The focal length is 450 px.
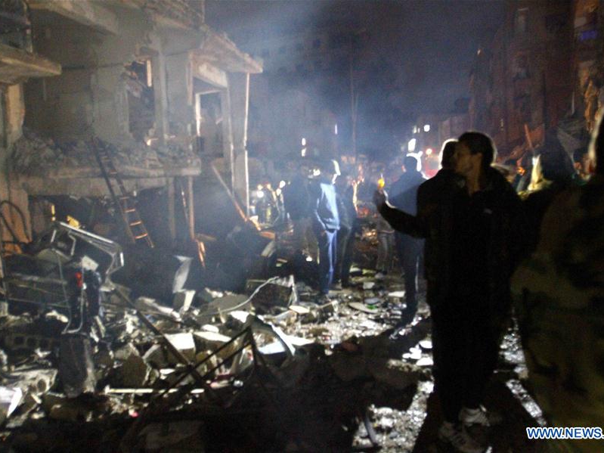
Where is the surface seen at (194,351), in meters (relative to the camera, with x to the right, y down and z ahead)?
(-1.19, 1.38, 5.02)

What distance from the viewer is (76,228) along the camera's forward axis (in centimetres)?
738

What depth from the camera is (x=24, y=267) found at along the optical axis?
6.27 metres

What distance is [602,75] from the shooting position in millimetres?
15158

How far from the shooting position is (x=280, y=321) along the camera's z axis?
6.71 meters

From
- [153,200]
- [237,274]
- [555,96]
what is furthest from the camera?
[555,96]

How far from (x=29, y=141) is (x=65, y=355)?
231 inches

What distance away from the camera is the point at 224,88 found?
16039 millimetres

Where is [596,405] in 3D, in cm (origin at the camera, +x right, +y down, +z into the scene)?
(83, 50, 127)

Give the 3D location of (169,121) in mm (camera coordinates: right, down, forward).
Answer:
(-3568, -2835, 12249)

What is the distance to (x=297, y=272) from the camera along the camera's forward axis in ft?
30.3

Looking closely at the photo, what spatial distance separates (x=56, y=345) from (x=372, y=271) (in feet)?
22.2

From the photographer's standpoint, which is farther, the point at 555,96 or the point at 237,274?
the point at 555,96

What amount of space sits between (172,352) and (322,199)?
4.18 m

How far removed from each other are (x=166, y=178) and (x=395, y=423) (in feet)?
29.0

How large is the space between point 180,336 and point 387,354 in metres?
2.41

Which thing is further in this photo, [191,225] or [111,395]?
[191,225]

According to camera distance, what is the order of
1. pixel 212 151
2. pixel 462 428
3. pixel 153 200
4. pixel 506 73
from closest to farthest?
pixel 462 428, pixel 153 200, pixel 212 151, pixel 506 73

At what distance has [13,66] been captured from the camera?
750 cm

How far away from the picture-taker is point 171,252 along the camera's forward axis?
869cm

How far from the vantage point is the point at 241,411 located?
11.9 ft

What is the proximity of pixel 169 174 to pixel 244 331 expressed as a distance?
26.4ft

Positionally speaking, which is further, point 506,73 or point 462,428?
point 506,73
